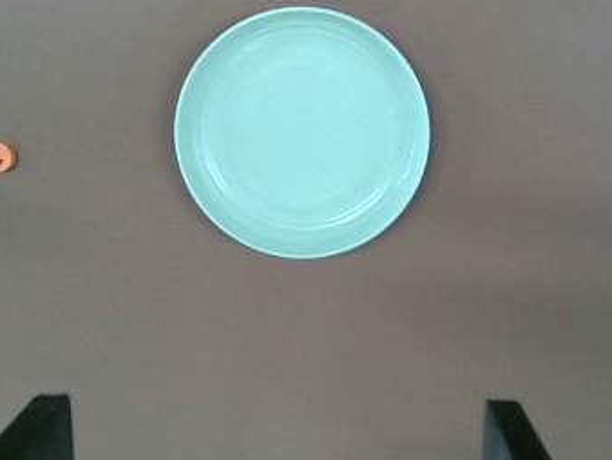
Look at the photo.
Input: What is the distance between the camera and point [189, 238]?
Output: Approx. 59.9 cm.
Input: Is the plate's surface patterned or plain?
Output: Plain and glossy
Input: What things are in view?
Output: A mint plate, a small orange object at the left edge, and dark gripper fingers
Input: How far back from the lens is the green plate located at [305, 134]?
Output: Approx. 56.1 cm.
Input: Is point [156, 352] in front of point [317, 28], as seen from the camera?
Output: No.
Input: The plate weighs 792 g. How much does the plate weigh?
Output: 792 g
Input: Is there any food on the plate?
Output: No, it's empty
